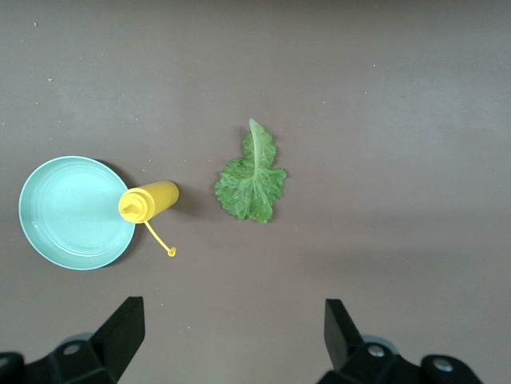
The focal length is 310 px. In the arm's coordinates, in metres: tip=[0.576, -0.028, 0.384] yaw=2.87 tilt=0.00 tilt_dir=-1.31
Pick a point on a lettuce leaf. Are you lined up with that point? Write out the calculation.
Lettuce leaf: at (249, 186)
Spot straight below the gripper: (249, 203)
Offset right in the image ≈ 0.001 m
Offset up in the image ≈ 0.030 m
Image right, in the arm's axes = (cos(yaw), sin(yaw)) = (cos(2.87), sin(2.87)) = (-0.963, 0.268)
Image up, in the arm's axes = (-sin(yaw), cos(yaw)) = (-0.268, -0.963)
Move = offset right × image right + offset up × image up = 0.001 × (-0.963, 0.268) + 0.030 × (-0.268, -0.963) = (-0.009, -0.029) m
Goal = tip + move = (0.576, -0.028) + (-0.009, -0.029) = (0.567, -0.057) m
Distance to move = √((-0.009)² + (-0.029)²) = 0.030 m
Lined up (within 0.02 m)? 0.030 ≥ 0.02, so no
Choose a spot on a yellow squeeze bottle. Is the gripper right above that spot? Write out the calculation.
Yellow squeeze bottle: at (140, 203)
Spot straight below the gripper: (249, 203)
Offset right in the image ≈ -0.135 m
Offset up in the image ≈ 0.023 m
Image right, in the arm's axes = (cos(yaw), sin(yaw)) = (cos(2.87), sin(2.87)) = (-0.963, 0.268)
Image up, in the arm's axes = (-sin(yaw), cos(yaw)) = (-0.268, -0.963)
Move = offset right × image right + offset up × image up = -0.135 × (-0.963, 0.268) + 0.023 × (-0.268, -0.963) = (0.124, -0.058) m
Goal = tip + move = (0.576, -0.028) + (0.124, -0.058) = (0.700, -0.086) m
Distance to move = √(0.124² + (-0.058)²) = 0.137 m
Lined up (within 0.02 m)? 0.137 ≥ 0.02, so no
